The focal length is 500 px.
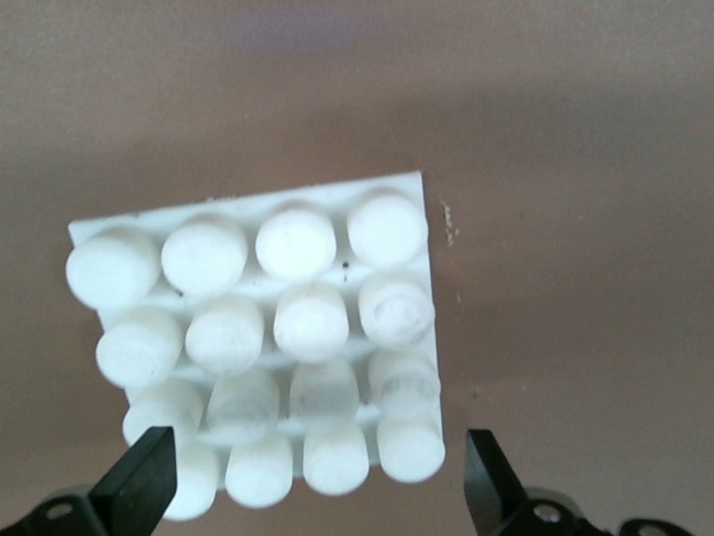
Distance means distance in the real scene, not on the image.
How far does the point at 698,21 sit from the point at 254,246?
0.592 ft

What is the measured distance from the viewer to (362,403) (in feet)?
0.710

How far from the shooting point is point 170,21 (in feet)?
0.521

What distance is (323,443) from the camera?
20.4 cm

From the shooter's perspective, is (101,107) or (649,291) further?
(649,291)

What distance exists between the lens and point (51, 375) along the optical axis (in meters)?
0.200

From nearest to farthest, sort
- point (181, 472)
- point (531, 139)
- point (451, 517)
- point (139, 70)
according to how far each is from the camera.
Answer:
point (139, 70), point (531, 139), point (181, 472), point (451, 517)

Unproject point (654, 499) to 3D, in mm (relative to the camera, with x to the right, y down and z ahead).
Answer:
(153, 119, 253)

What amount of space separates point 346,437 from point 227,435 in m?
0.048

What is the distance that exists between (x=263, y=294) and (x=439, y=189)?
7.9 cm

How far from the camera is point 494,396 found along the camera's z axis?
0.732ft

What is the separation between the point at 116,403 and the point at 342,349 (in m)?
0.098

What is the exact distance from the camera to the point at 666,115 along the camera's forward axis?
18.5 centimetres

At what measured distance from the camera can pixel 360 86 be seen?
17.1cm

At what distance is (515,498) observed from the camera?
0.372 ft

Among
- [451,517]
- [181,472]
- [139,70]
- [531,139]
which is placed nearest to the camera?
[139,70]

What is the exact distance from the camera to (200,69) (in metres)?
0.165

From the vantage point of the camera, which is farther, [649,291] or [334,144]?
[649,291]

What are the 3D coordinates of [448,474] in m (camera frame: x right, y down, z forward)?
(0.044, 0.098, 0.236)

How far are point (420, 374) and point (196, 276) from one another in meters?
0.090

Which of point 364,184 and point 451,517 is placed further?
point 451,517

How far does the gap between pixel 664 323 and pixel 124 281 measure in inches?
8.74

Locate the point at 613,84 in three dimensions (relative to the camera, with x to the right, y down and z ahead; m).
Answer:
(0.095, -0.067, 0.179)
